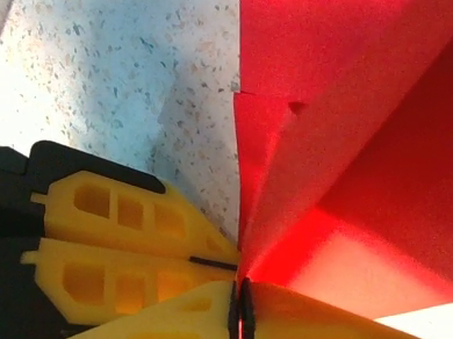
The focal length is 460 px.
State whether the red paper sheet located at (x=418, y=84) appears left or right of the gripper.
right

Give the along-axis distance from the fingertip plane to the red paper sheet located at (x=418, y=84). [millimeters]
15

